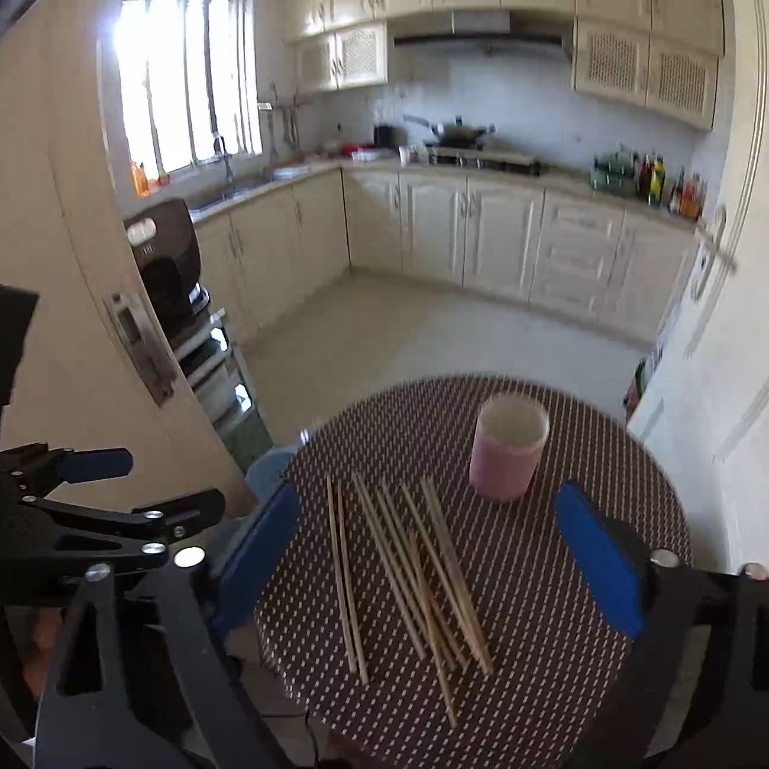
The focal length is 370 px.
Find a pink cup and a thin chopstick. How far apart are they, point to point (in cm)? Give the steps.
Pink cup: at (510, 463), depth ≈ 35.9 cm
Thin chopstick: at (343, 538), depth ≈ 39.7 cm
Gap across the image ≈ 20.9 cm
Depth gap = 39.7 - 35.9 = 3.8 cm
Straight-line distance = √(gap across the image² + depth gap²) = √(20.9² + 3.8²) = 21.2 cm
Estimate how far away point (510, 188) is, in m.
1.59
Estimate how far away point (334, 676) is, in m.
0.28
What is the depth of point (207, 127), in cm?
148.8
